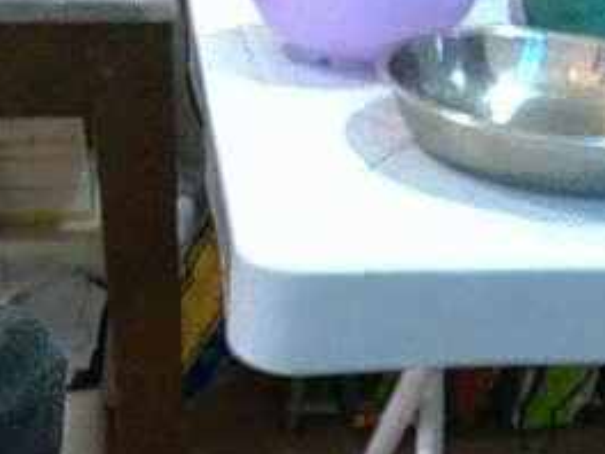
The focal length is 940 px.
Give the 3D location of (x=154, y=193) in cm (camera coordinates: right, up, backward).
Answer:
(-12.2, 2.6, -78.0)

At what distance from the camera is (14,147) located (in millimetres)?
1248

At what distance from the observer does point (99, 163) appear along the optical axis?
2.500 feet

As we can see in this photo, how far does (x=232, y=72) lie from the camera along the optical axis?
1.672 feet

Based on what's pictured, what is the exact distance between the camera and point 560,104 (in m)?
0.456

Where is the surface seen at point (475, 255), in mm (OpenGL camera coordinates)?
(60, -10, -325)

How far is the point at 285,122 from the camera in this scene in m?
0.439

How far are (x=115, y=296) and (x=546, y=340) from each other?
1.834 feet

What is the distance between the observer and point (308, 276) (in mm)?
312

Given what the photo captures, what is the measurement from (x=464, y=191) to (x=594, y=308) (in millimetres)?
76

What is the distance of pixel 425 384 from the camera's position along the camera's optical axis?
816mm

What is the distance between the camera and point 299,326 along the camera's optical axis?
31.8 centimetres

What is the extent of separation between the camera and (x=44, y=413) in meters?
0.091

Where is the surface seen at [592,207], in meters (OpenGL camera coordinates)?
(0.113, 0.007, -0.368)
